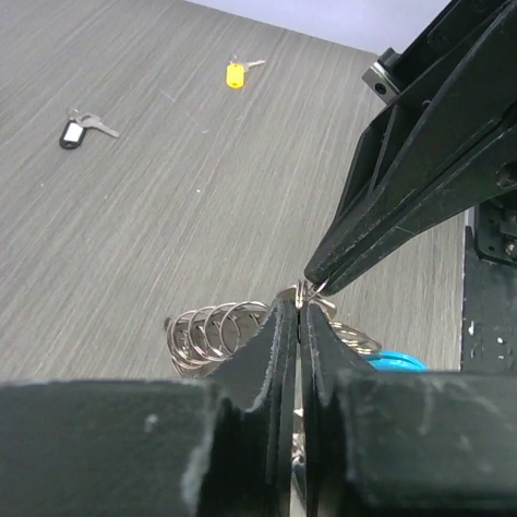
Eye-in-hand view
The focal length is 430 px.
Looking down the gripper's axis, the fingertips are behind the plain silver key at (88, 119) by thirty-five centimetres.
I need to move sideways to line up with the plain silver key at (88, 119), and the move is twenty-four centimetres to the left.
